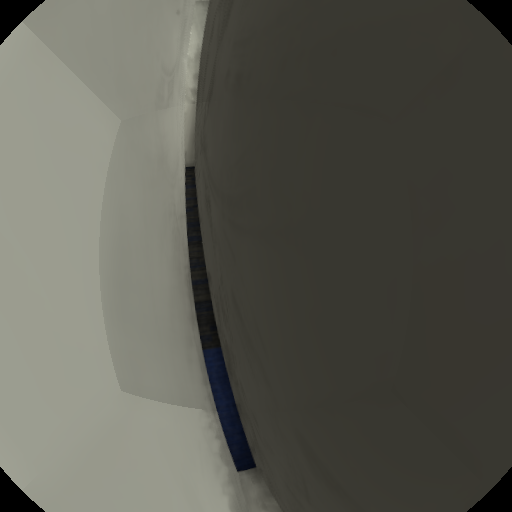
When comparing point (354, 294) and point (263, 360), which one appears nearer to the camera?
point (354, 294)

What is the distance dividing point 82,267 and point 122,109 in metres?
0.172

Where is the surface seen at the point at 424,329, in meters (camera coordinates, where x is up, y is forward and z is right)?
(-0.032, 0.061, 0.074)

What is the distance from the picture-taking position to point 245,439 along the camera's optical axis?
1078mm

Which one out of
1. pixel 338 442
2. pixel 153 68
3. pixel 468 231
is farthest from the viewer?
pixel 153 68

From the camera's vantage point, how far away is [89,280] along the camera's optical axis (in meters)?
0.097

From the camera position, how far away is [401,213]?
0.233ft

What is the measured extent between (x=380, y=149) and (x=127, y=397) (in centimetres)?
22.5

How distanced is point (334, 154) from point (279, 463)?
62.0 centimetres

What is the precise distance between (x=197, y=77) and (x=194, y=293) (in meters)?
2.629

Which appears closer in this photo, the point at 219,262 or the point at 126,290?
the point at 126,290

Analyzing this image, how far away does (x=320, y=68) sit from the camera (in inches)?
3.54

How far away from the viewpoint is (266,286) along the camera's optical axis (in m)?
0.259

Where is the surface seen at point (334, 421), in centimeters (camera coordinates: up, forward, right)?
(-14.5, 12.3, 6.9)

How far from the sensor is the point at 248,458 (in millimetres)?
974

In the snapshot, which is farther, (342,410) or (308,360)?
(308,360)

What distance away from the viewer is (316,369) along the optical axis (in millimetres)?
153

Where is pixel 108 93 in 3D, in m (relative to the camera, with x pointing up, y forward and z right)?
(0.139, 0.096, -0.126)

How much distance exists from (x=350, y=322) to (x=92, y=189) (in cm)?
19.9

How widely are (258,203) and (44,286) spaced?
0.235m

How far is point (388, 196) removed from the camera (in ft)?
0.250

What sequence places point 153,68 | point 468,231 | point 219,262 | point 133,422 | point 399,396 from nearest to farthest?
point 468,231 < point 399,396 < point 133,422 < point 153,68 < point 219,262

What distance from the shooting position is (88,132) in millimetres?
84
